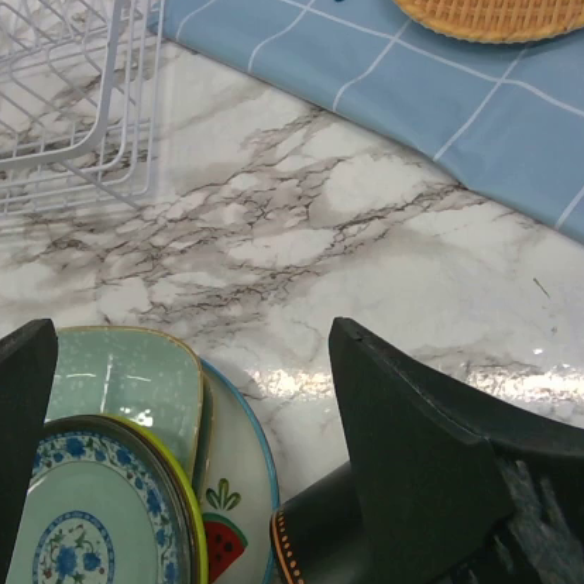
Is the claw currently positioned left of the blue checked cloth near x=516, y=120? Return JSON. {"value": true}
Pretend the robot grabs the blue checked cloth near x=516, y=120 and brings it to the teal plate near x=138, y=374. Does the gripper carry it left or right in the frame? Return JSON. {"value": "left"}
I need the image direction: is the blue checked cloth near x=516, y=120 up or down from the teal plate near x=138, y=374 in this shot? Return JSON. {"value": "up"}
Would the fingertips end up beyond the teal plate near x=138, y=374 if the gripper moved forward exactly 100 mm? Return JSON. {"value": true}
